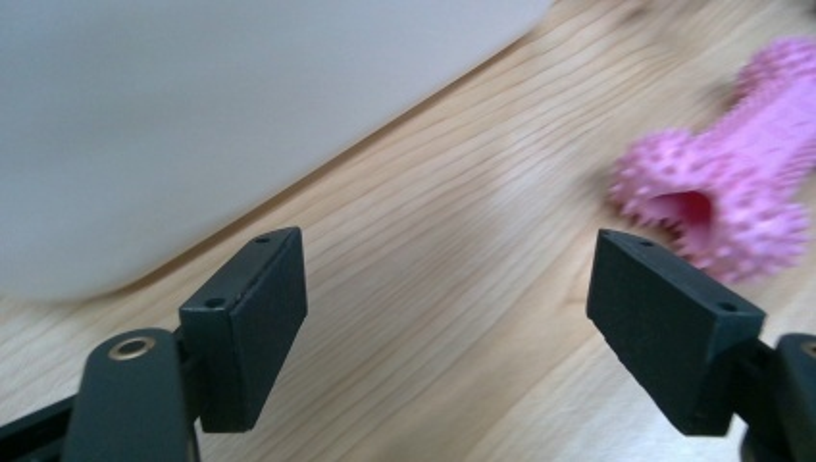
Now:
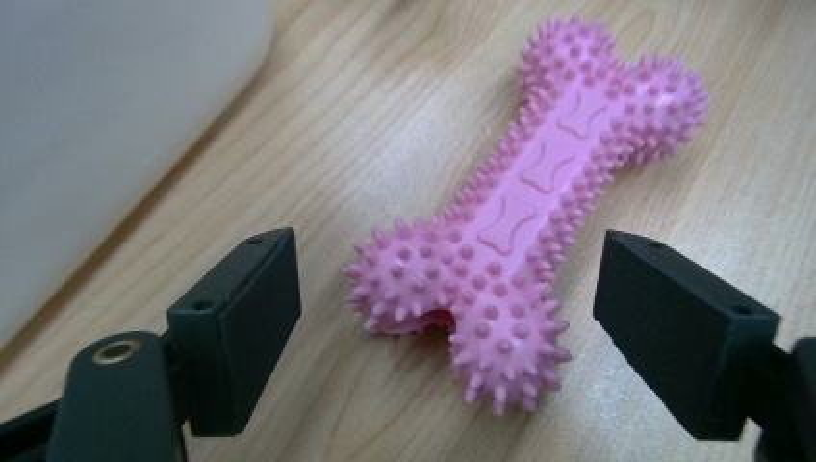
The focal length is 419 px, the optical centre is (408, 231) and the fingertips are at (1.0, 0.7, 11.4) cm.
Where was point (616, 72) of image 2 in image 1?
out of view
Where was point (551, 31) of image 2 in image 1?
[783, 44]
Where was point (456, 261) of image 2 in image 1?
[718, 161]
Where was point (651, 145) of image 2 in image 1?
out of view
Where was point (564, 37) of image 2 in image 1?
[799, 48]
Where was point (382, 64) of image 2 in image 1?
[615, 52]
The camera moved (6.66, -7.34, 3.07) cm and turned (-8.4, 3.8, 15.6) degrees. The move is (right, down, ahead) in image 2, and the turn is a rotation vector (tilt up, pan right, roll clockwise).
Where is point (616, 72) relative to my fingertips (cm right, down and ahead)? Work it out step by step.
Same point in image 1: out of view, so can't triangulate
Depth by eye ≈ 11.9 cm
Right of the camera = (x - centre x) × depth / focal length = (616 - 408) × 11.9 / 419 = 5.9 cm
Down from the camera = (y - centre y) × depth / focal length = (72 - 231) × 11.9 / 419 = -4.5 cm
From the fingertips = (right, down, depth) - fingertips = (5.9, -4.5, 11.9) - (1.0, 0.7, 11.4) = (4.9, -5.2, 0.5) cm
Between the fingers? no
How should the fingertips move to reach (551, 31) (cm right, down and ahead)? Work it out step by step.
Same point in image 1: (783, 44)
Lens distortion: small
Corrected for the turn = (783, 44) rotated by (8.4, -3.8, -15.6) degrees = (695, -120)
Shift in y = -120 - 31 = -151 px
Pixels from centre = -120 - 231 = -351 px
Depth = (focal length × move down - pixels from centre × move ahead) / shift = (419 × (-7.34) - (-351) × 3.07) / (-151) = (-3075.46 - (-1077.57)) / (-151) = -1997.89 / (-151) = 13.2 cm
Right of the camera = (x - centre x) × depth / focal length = (551 - 408) × 13.2 / 419 = 4.5 cm
Down from the camera = (y - centre y) × depth / focal length = (31 - 231) × 13.2 / 419 = -6.3 cm
From the fingertips = (right, down, depth) - fingertips = (4.5, -6.3, 13.2) - (1.0, 0.7, 11.4) = (3.5, -7.0, 1.8) cm
Between the fingers? no
